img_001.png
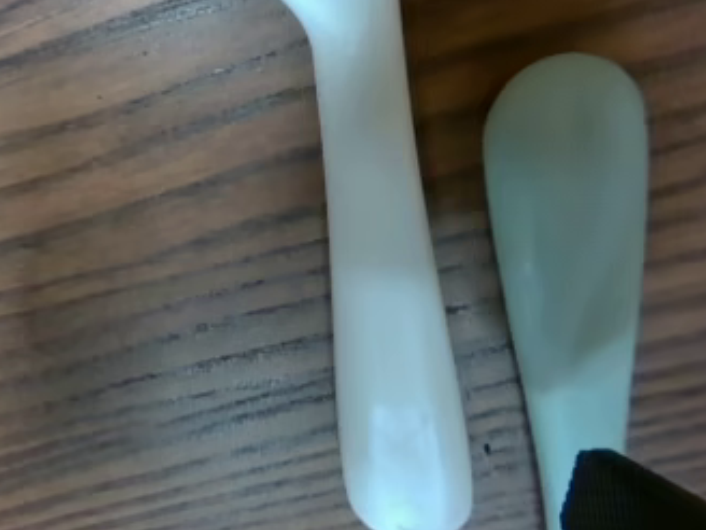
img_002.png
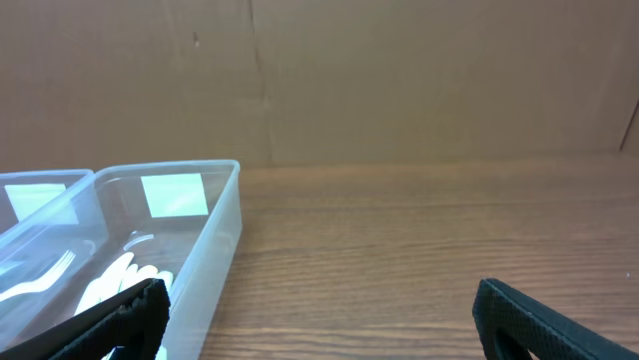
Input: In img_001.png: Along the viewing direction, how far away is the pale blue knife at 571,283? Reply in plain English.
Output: The pale blue knife at 571,283 sits about 4.5 inches away.
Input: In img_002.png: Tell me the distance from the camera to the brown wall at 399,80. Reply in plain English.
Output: Somewhere near 22.0 inches.
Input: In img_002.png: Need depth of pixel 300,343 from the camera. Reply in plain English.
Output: Looks like 11.4 inches.
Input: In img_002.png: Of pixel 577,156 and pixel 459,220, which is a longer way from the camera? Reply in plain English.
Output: Pixel 577,156 is further.
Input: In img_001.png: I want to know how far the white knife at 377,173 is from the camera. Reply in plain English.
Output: About 4.3 inches from the camera.
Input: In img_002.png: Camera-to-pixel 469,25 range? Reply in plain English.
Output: 20.3 inches.
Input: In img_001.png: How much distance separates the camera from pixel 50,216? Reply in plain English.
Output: That's 4.3 inches.
